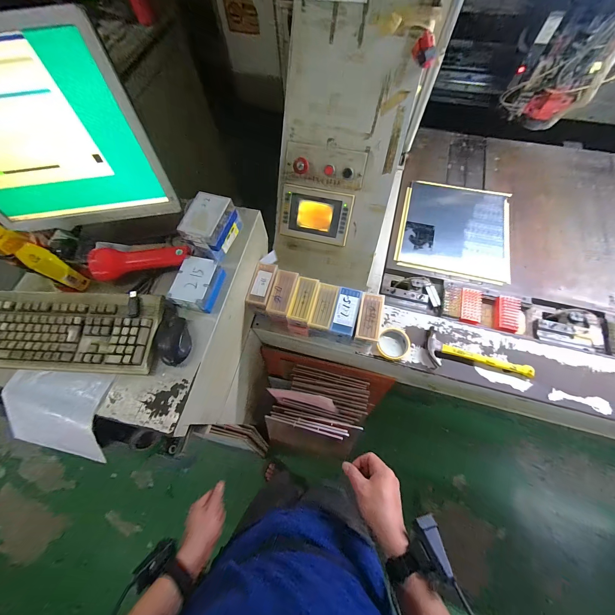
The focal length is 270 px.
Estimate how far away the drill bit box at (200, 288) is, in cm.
59.2
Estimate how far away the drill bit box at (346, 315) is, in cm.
69.3
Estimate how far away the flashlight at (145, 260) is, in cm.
61.3
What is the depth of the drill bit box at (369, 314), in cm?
68.8
